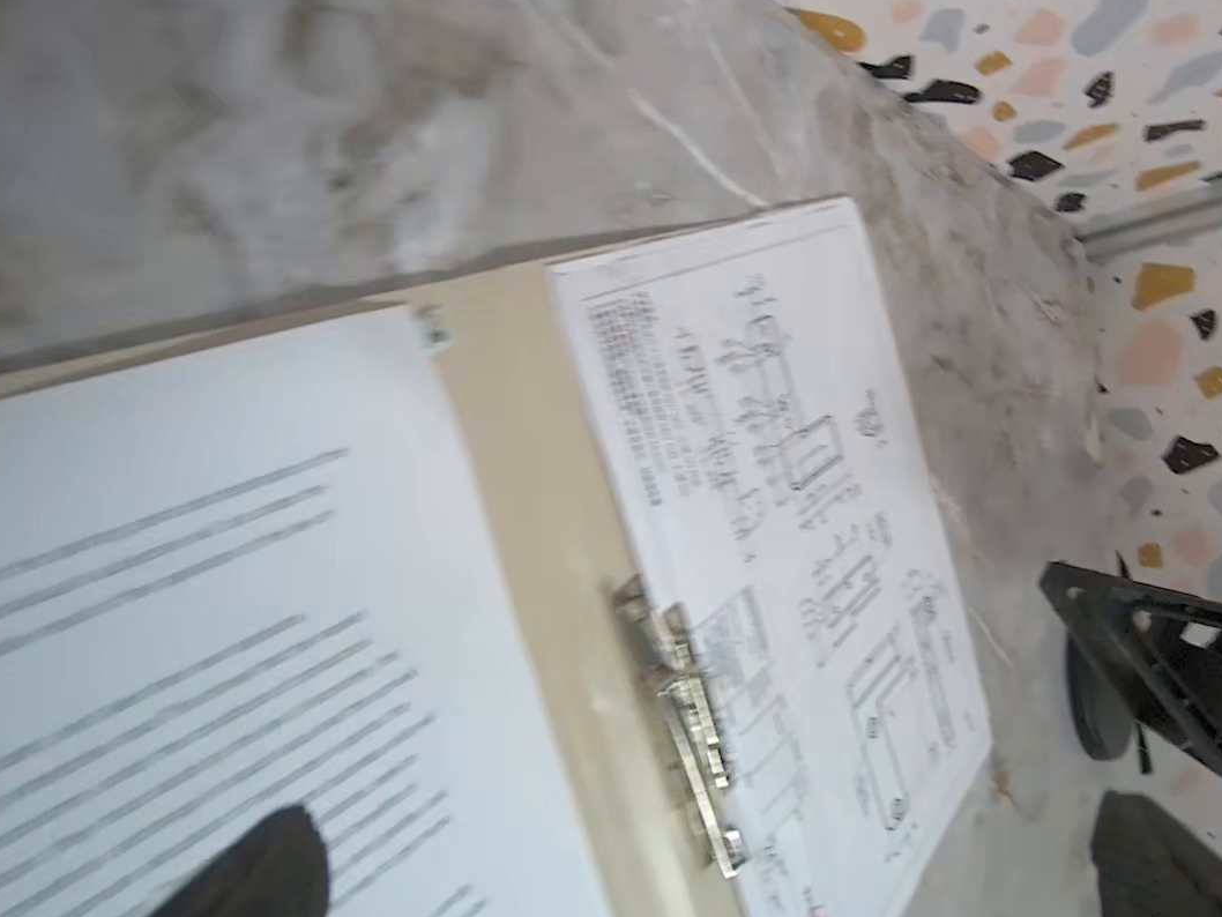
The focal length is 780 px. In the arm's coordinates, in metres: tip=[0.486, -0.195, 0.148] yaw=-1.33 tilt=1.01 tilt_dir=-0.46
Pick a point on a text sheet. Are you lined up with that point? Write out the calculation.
Text sheet: at (37, 618)
Spot straight below the gripper: (296, 736)
Offset right in the image ≈ -0.051 m
Offset up in the image ≈ 0.026 m
Image right, in the arm's axes = (cos(yaw), sin(yaw)) = (cos(-1.33), sin(-1.33)) = (0.238, -0.971)
Image up, in the arm's axes = (-sin(yaw), cos(yaw)) = (0.971, 0.238)
Move = offset right × image right + offset up × image up = -0.051 × (0.238, -0.971) + 0.026 × (0.971, 0.238) = (0.013, 0.056) m
Goal = tip + move = (0.486, -0.195) + (0.013, 0.056) = (0.499, -0.139) m
Distance to move = √(0.013² + 0.056²) = 0.057 m
Lined up (within 0.02 m)? 0.057 ≥ 0.02, so no
